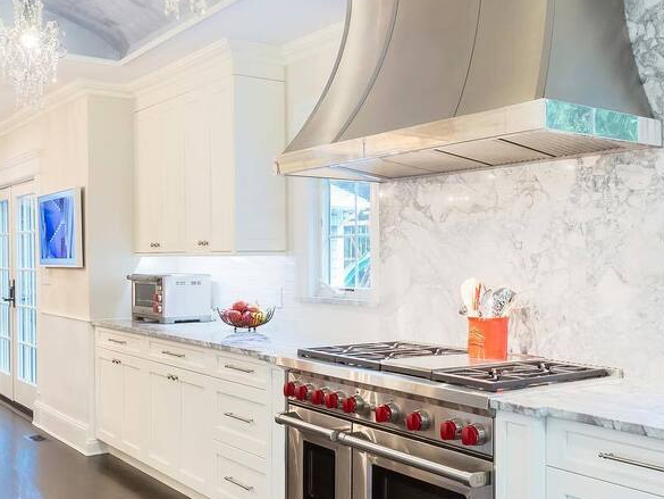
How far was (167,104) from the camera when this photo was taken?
5250 millimetres

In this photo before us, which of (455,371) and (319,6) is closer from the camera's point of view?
(455,371)

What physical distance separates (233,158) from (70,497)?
208 centimetres

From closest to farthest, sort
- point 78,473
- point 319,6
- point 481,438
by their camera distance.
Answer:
1. point 481,438
2. point 319,6
3. point 78,473

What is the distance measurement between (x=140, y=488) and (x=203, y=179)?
1832 mm

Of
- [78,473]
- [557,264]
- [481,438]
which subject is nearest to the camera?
[481,438]

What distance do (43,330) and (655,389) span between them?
4962mm

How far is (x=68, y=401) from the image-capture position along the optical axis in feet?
19.0

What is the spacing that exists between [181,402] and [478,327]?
193 centimetres

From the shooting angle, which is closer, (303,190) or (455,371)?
(455,371)

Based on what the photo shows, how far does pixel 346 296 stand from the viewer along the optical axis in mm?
4217

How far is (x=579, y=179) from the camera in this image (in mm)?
2917

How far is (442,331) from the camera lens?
139 inches

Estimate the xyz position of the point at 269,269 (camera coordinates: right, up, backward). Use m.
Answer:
(-0.37, -0.12, -4.83)

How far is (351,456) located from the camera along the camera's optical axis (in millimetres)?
2995

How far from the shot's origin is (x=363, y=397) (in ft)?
9.67

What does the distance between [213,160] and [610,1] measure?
2.57 m

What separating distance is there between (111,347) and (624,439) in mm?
3820

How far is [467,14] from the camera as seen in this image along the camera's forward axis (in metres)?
2.87

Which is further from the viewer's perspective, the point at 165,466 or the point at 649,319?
the point at 165,466

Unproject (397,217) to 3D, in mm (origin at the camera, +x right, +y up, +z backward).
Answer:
(315, 151, -3814)

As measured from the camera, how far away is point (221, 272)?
17.6 ft

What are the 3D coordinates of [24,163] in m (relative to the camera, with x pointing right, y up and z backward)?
(-2.55, 0.71, -6.75)
